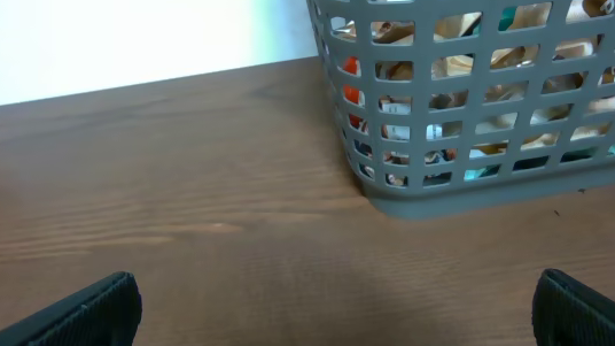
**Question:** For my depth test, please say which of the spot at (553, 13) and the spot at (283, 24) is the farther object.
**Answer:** The spot at (283, 24), by depth.

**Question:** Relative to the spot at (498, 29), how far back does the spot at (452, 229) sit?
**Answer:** 4.0 inches behind.

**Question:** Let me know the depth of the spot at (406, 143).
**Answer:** The camera is 9.7 inches from the spot at (406, 143).

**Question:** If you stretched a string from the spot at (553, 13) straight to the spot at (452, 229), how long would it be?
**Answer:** ~6.7 inches

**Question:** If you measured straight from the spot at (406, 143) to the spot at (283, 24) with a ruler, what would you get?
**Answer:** roughly 15.6 inches

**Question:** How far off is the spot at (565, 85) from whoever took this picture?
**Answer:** Looks like 8.9 inches.

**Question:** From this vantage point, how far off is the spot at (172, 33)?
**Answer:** 22.1 inches or so.

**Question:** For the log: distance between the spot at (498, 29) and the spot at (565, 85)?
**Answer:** 2.7 inches or so.

